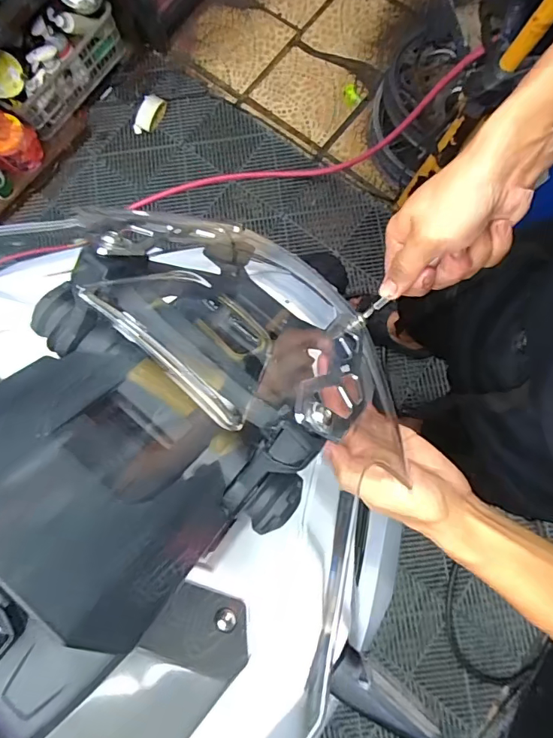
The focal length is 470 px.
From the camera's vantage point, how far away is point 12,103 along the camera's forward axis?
120.4 cm

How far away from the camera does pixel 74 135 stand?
1355 millimetres

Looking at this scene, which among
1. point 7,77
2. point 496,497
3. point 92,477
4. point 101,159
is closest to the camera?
point 92,477

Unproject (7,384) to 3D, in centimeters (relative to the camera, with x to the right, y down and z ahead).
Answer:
(-15.8, 0.8, 27.4)

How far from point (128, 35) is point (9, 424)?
1583mm

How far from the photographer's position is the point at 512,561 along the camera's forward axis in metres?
0.35

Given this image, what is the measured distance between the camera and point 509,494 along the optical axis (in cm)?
52.4

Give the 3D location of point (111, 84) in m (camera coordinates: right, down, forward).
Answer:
(-0.516, -0.892, 1.378)

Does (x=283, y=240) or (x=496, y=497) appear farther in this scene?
(x=283, y=240)

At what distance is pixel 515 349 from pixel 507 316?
1.70 inches

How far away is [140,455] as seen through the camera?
270 mm

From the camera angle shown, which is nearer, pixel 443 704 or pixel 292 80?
pixel 443 704

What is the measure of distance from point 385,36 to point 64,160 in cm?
109.0

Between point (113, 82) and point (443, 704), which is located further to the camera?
point (113, 82)

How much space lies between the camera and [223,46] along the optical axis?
4.686ft

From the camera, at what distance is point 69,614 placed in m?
0.21

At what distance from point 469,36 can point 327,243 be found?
0.68 m

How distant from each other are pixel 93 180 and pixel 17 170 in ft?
0.68

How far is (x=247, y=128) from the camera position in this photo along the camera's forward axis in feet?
4.58

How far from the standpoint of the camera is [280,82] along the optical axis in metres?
1.42

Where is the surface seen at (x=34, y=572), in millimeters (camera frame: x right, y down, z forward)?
(-106, 88, 214)

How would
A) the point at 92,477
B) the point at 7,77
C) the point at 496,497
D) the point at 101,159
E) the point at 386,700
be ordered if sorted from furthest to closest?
1. the point at 101,159
2. the point at 7,77
3. the point at 496,497
4. the point at 386,700
5. the point at 92,477

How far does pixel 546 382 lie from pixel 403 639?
112.9 cm
